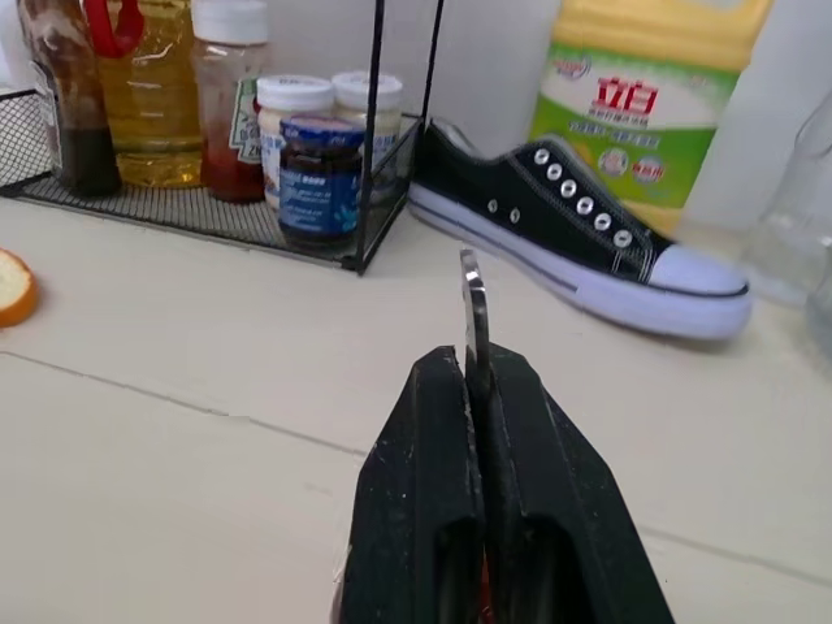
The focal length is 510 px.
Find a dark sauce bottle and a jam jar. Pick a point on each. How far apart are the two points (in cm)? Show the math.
Dark sauce bottle: at (68, 85), depth ≈ 35.2 cm
Jam jar: at (319, 156), depth ≈ 33.6 cm
Offset across the image ≈ 18.7 cm
Depth offset = 35.2 - 33.6 = 1.6 cm
Total distance = sqrt(offset across the image^2 + depth offset^2) = sqrt(18.7^2 + 1.6^2) = 18.8 cm
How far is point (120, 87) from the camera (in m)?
0.382
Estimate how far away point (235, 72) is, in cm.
37.2
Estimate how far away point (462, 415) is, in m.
0.073
